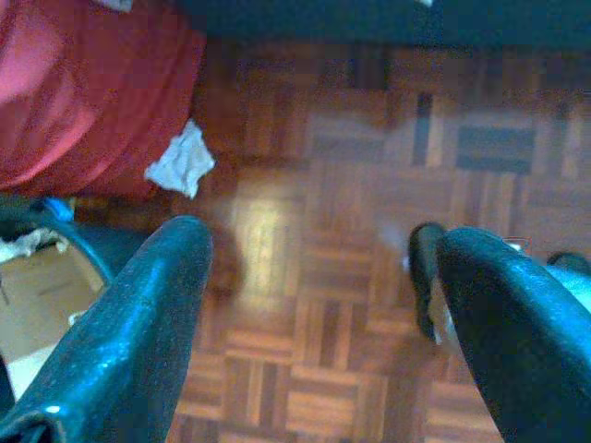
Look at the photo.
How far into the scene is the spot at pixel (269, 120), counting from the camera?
About 67.8 cm from the camera.
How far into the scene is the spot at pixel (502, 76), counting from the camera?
About 62.4 cm from the camera.
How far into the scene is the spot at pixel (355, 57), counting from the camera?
About 65.3 cm from the camera.
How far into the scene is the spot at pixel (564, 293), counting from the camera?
About 6.5 cm from the camera.
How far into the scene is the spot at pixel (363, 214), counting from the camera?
About 66.2 cm from the camera.
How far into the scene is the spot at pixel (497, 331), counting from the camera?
About 7.2 cm from the camera.
